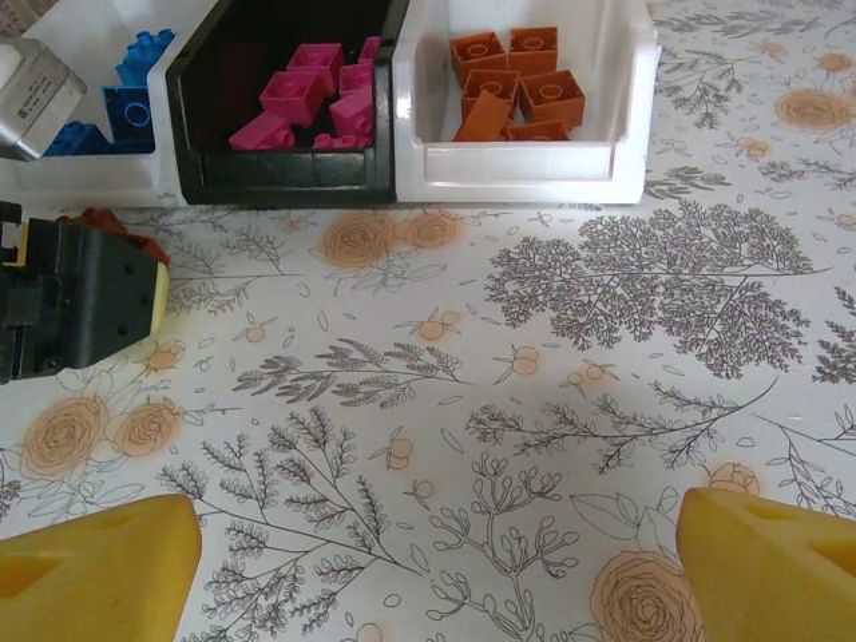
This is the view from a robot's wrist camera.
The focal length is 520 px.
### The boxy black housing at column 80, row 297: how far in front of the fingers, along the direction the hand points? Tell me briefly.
126 mm ahead.

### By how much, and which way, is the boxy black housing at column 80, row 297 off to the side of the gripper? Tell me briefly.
143 mm left or so.

